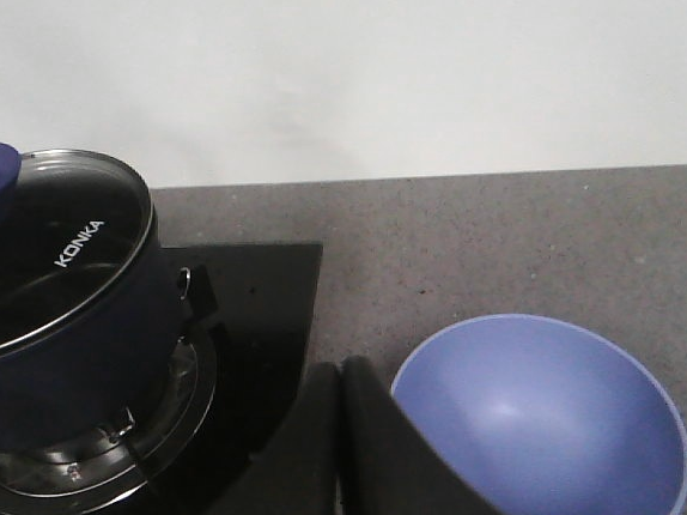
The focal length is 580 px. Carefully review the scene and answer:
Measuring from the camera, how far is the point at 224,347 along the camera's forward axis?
1.517 feet

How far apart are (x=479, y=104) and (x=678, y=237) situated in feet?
0.691

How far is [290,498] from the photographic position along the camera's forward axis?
70mm

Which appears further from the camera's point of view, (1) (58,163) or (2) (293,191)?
(2) (293,191)

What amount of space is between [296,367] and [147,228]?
0.531 ft

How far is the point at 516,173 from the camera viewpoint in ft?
1.963

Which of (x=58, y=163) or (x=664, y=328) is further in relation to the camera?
(x=664, y=328)

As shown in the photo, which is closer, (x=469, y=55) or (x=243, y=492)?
(x=243, y=492)

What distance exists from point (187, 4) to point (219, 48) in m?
0.045

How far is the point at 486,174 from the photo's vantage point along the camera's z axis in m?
0.604

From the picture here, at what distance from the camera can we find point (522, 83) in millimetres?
546

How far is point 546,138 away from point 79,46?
0.457m

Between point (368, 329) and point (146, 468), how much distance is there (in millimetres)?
186

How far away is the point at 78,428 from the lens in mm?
334

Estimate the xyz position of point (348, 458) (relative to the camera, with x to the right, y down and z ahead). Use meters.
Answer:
(0.001, 0.031, 0.091)

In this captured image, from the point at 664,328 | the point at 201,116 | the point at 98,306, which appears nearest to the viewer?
the point at 98,306

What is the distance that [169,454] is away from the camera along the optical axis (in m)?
0.390

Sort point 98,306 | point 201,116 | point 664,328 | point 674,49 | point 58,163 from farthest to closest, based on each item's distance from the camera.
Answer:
point 201,116, point 674,49, point 664,328, point 58,163, point 98,306

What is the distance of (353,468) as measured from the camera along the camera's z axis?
0.286 feet

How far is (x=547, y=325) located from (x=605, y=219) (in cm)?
22.0

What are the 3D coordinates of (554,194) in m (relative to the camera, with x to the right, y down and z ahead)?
(0.203, -0.061, 0.565)

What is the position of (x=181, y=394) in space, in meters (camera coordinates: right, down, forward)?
(-0.116, 0.098, 0.423)

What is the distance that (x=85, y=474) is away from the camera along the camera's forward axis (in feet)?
1.244
